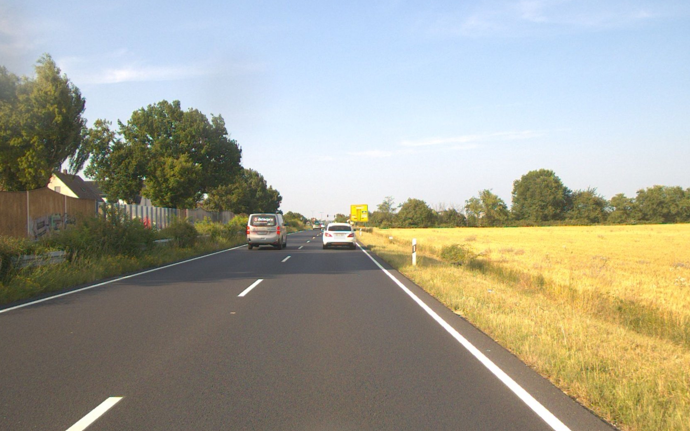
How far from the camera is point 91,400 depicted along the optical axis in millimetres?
5734

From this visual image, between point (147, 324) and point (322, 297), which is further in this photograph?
point (322, 297)

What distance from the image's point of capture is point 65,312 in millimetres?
11344

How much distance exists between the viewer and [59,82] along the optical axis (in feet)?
177

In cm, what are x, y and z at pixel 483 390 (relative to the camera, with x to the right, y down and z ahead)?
(129, 156, 621)

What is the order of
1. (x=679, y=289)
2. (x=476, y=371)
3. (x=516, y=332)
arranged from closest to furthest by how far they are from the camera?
(x=476, y=371) < (x=516, y=332) < (x=679, y=289)

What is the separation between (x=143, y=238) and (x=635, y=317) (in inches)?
668

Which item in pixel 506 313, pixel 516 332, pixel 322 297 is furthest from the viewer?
pixel 322 297

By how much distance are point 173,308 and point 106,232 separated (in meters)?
9.58

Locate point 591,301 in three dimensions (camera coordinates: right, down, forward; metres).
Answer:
(6.43, 2.13, 17.35)

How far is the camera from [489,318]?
10.6 meters

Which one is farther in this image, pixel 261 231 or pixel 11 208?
pixel 11 208

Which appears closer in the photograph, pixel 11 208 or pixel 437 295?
pixel 437 295

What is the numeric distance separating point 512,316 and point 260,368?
548 cm

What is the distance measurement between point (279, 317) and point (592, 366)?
207 inches

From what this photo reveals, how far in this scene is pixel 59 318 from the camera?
10675 millimetres

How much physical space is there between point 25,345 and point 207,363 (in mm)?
2653

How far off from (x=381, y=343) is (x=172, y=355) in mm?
2623

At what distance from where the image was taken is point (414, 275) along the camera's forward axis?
19.2 m

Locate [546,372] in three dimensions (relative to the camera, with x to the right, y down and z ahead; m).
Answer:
(2.11, 1.56, 6.95)

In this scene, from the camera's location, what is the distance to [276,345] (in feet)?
27.5

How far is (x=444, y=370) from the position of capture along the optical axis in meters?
7.02

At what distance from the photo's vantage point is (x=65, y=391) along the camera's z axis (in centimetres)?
605
